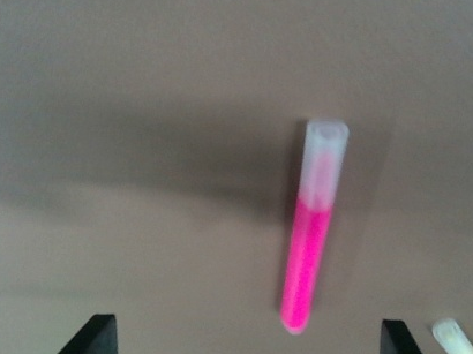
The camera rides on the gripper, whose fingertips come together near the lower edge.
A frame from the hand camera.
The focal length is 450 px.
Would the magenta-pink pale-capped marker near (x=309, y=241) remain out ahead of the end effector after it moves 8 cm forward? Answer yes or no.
No.
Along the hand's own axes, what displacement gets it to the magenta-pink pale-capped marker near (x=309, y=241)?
Shift 0.025 m to the right, 0.030 m up and 0.040 m forward.
